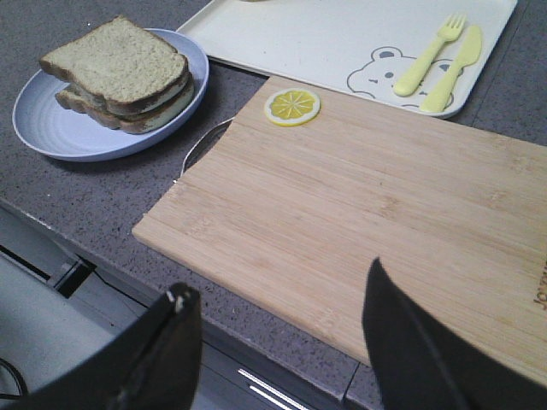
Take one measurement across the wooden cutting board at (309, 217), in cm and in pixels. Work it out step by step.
True span ≈ 30.2 cm
Edge pixels: (175, 183), (540, 277)
Span in pixels = √((540 − 175)² + (277 − 183)²) = 377 px
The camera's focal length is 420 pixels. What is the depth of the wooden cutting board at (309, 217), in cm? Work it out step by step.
Distance from the camera = focal length × true span / span in pixels = 420 × 30.2 / 377 = 33.6 cm
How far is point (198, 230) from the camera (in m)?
0.359
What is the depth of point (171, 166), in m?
0.434
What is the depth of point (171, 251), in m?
0.350
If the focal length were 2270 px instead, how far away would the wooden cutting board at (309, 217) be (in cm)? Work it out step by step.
Distance from the camera = focal length × true span / span in pixels = 2270 × 30.2 / 377 = 181.8 cm
